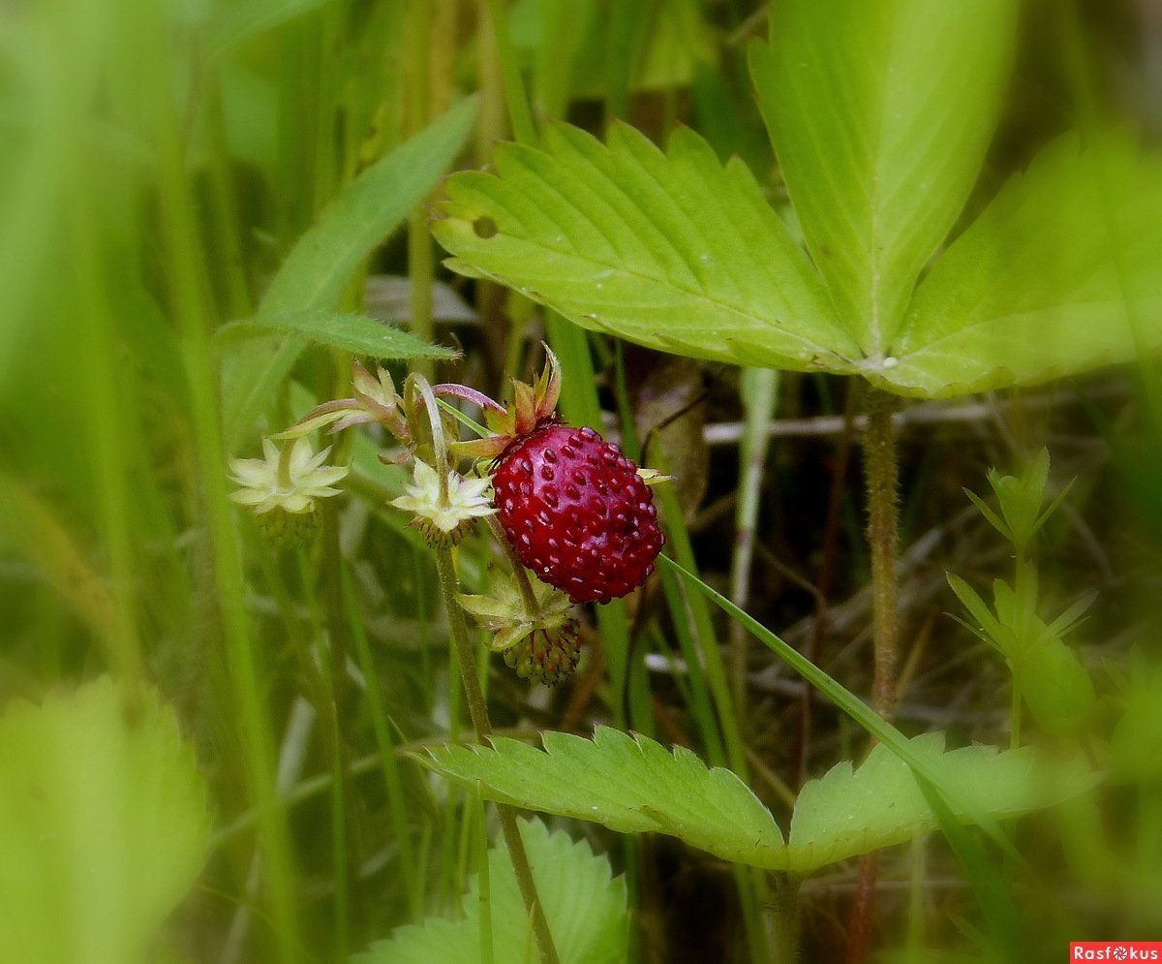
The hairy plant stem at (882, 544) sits 13.7 cm from the camera.
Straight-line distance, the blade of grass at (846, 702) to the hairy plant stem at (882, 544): 2.4 cm.
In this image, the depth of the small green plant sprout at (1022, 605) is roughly 12.1 cm.
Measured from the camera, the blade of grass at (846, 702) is 11.6 cm away.
